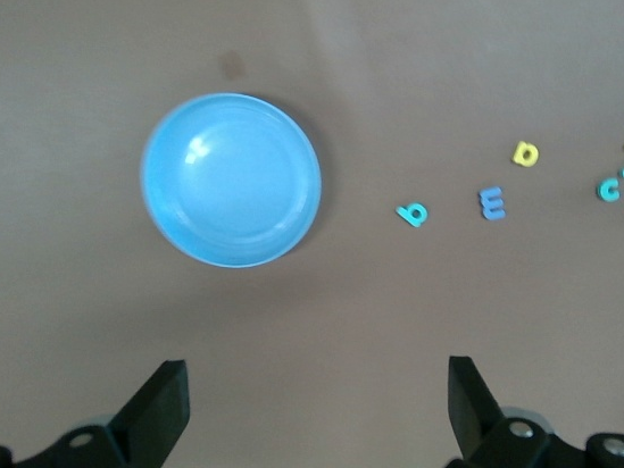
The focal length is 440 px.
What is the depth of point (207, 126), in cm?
49.8
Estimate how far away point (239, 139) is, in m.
0.503
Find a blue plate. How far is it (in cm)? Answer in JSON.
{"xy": [232, 178], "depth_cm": 51.2}
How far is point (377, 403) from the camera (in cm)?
57.5
